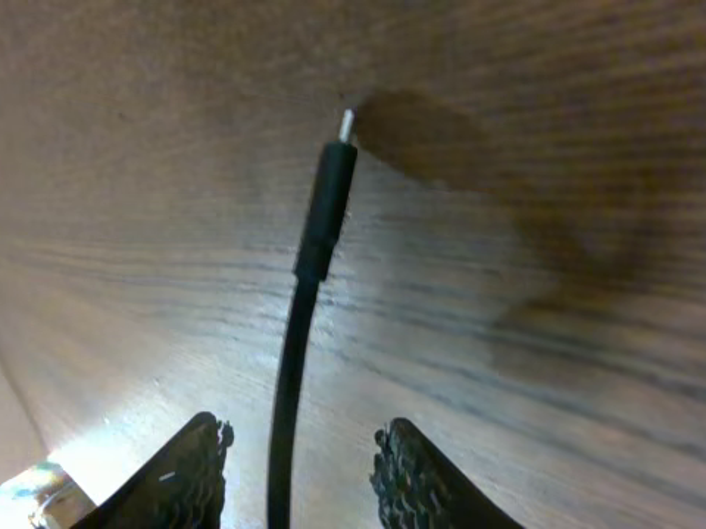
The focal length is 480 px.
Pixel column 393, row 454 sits 8.8 centimetres from the camera.
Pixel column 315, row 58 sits 9.4 centimetres from the camera.
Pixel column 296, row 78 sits 9.9 centimetres from the camera.
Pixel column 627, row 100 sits 6.7 centimetres from the camera.
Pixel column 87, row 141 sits 17.2 centimetres from the camera.
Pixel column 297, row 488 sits 17.9 centimetres from the camera.
